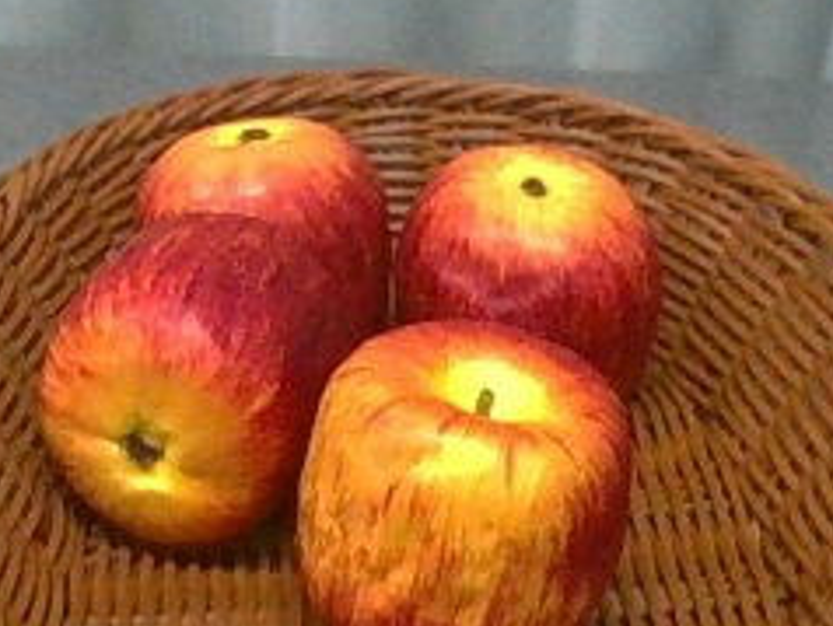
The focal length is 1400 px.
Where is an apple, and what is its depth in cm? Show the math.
Pixel: (467, 498)
Edges: (304, 476), (624, 534)
Size in pixels = √((624 - 304)² + (534 - 476)²) = 325 px
Real size ≈ 6.3 cm
Depth = focal length × real size / size in pixels = 1400 × 6.3 / 325 = 27.1 cm
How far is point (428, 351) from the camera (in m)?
0.28
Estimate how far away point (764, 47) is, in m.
0.68
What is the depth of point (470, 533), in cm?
25.6
